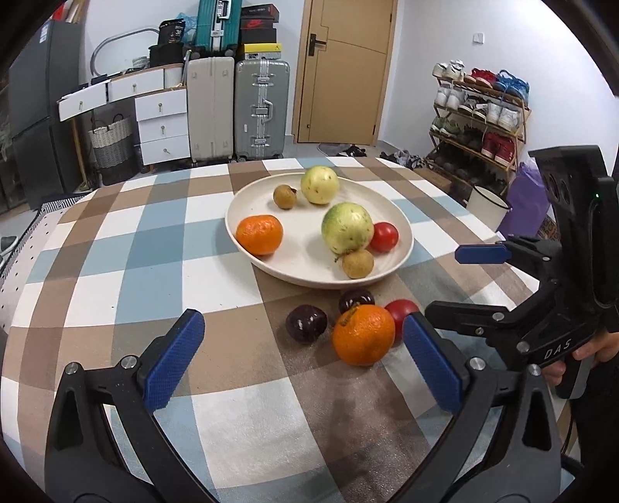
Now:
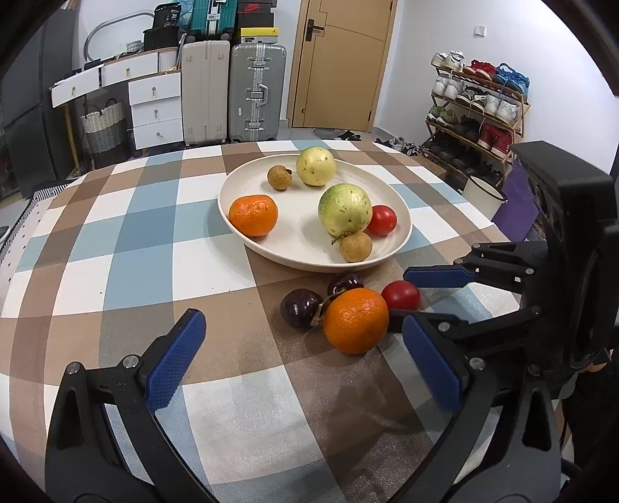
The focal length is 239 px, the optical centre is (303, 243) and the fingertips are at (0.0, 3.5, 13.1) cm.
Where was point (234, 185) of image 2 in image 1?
[240, 205]
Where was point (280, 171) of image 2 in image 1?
[285, 191]
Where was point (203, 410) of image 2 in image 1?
[210, 418]
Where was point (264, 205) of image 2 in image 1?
[270, 225]
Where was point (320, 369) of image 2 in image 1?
[324, 381]
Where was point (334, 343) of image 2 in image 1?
[337, 356]
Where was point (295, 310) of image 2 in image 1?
[299, 325]
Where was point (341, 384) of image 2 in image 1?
[344, 395]
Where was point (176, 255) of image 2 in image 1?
[186, 273]
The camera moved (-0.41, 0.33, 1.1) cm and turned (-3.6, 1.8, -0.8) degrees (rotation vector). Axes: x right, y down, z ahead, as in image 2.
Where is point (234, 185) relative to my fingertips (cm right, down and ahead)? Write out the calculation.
Same point in image 1: (240, 205)
Lens distortion: small
Corrected for the turn = (240, 205) rotated by (3.6, -1.8, 0.8) degrees = (232, 188)
Shift in y = 188 − 185 = 3 px, too small to triangulate
Depth by eye ≈ 31.5 cm
Right of the camera ≈ -9.5 cm
Down from the camera ≈ -7.9 cm
Offset = (right, down, depth) − fingertips = (-9.5, -7.9, 31.5) − (0.0, 3.5, 13.1) = (-9.5, -11.4, 18.4) cm
Would the fingertips close on that exact spot? no
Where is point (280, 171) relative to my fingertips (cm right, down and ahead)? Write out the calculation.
Same point in image 1: (285, 191)
Lens distortion: small
Corrected for the turn = (285, 191) rotated by (3.6, -1.8, 0.8) degrees = (278, 175)
Shift in y = 175 − 171 = 4 px, too small to triangulate
Depth by eye ≈ 33.6 cm
Right of the camera ≈ -3.3 cm
Down from the camera ≈ -10.4 cm
Offset = (right, down, depth) − fingertips = (-3.3, -10.4, 33.6) − (0.0, 3.5, 13.1) = (-3.3, -13.9, 20.5) cm
Would the fingertips close on that exact spot? no
